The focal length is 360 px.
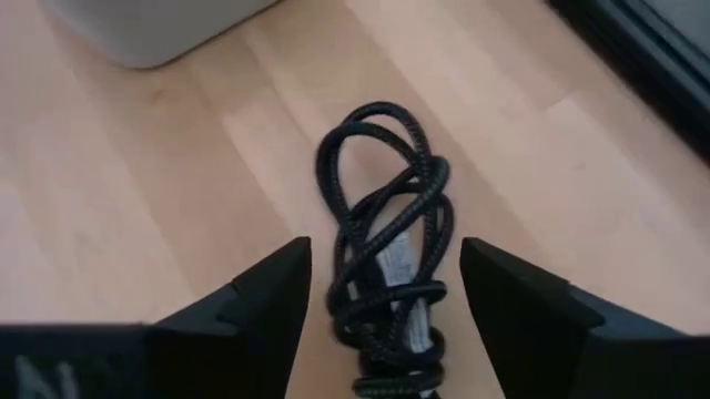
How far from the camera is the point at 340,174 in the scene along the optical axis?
0.173 metres

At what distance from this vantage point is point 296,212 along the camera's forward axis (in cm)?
16.7

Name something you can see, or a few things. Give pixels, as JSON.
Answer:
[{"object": "black braided cable", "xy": [382, 266]}]

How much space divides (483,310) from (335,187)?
0.081 metres

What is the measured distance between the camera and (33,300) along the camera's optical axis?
0.150m

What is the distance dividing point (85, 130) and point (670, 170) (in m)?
0.293

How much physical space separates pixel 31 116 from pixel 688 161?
0.330 m

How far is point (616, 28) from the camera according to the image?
7.47 inches

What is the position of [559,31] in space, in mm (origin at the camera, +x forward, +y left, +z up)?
(204, -117, 97)

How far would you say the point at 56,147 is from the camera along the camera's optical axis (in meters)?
0.170

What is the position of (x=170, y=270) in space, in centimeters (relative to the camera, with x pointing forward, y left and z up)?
(15.6, 8.1, -3.1)

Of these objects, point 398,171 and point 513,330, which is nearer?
point 513,330

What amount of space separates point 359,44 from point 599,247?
0.158 m

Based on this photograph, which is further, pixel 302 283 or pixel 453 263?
pixel 453 263

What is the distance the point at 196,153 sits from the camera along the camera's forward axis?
0.566 ft

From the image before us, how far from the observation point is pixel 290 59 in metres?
0.190

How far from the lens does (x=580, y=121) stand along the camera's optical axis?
18.8 cm
